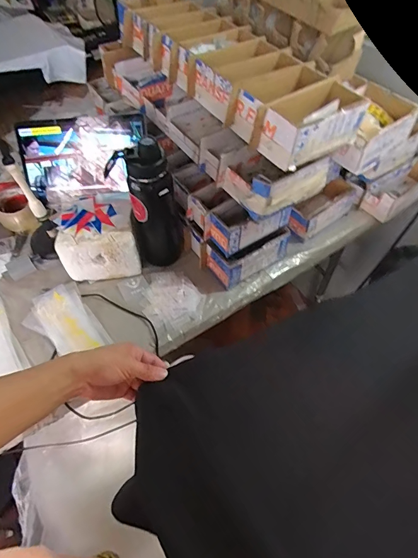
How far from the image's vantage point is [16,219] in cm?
84.4

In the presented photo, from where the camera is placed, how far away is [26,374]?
0.443 m

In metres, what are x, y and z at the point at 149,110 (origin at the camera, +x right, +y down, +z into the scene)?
(-0.136, -0.383, 0.801)

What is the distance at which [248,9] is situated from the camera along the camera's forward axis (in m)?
0.802

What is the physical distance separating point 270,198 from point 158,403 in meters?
0.361

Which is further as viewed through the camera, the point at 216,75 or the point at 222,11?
the point at 222,11

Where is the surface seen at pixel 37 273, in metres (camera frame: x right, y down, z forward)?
(-0.376, -0.012, 0.787)

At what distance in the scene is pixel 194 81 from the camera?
0.677m

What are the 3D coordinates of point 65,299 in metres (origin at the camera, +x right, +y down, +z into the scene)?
(-0.295, 0.041, 0.741)

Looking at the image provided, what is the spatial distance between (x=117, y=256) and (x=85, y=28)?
66.02 inches

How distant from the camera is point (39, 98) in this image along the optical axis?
136.2cm

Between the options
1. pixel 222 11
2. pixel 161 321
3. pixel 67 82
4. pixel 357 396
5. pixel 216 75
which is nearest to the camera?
pixel 357 396

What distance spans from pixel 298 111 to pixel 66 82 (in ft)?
3.934

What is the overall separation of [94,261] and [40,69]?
100.2 centimetres

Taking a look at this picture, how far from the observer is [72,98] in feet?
4.303

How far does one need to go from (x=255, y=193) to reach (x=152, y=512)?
0.480 meters

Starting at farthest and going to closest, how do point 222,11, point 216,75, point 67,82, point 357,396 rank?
point 67,82
point 222,11
point 216,75
point 357,396

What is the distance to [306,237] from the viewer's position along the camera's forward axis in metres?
0.811

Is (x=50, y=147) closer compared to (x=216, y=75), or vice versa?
(x=216, y=75)

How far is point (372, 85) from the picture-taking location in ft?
2.448

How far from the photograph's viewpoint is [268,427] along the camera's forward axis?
482 millimetres

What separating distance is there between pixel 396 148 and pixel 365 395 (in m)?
0.551

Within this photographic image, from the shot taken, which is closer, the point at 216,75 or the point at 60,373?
the point at 60,373
